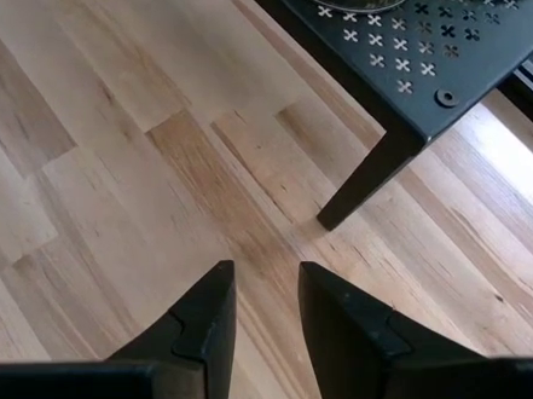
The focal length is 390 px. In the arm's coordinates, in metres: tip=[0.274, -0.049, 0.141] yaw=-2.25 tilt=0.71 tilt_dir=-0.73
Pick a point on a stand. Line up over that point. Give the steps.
Stand: pixel (361, 183)
Where the gripper would land: (240, 320)
Error right in the picture ≈ 0.061 m
Error up in the picture ≈ 0.066 m
Picture right, in the arm's axes = (cos(yaw), sin(yaw)) = (cos(-2.25), sin(-2.25)) = (-0.628, -0.778)
Picture up, in the arm's axes = (-sin(yaw), cos(yaw)) = (0.778, -0.628)
Move = error right * picture right + error up * picture up = 0.061 * (-0.628, -0.778) + 0.066 * (0.778, -0.628) = (0.013, -0.089) m
Goal = tip + move = (0.274, -0.049) + (0.013, -0.089) = (0.287, -0.138) m
Length of the move = sqrt(0.013^2 + (-0.089)^2) = 0.090 m
Lined up before moving (within 0.02 m)? 0.090 >= 0.02, so no
